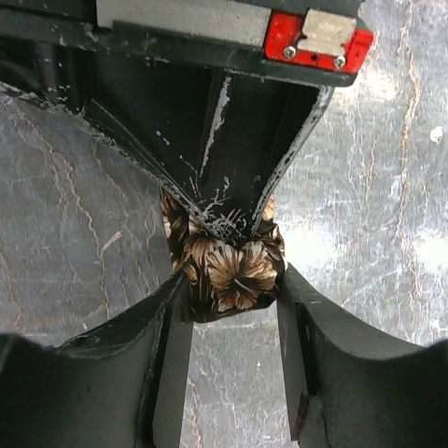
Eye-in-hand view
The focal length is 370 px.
What is the fingertip distance to the fabric at (235, 275)? Use a full sentence.
=> The separation between the fingertips and the fabric at (235, 275) measures 0.8 inches.
